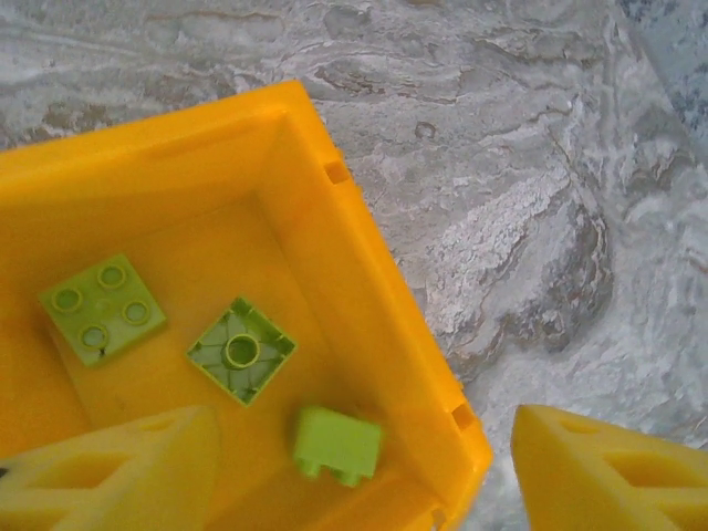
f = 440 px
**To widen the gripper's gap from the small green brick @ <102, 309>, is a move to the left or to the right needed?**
right

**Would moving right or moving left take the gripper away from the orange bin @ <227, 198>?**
right

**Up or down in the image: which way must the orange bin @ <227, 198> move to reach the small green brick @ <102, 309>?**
down

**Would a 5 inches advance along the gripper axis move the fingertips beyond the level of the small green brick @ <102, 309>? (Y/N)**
Y

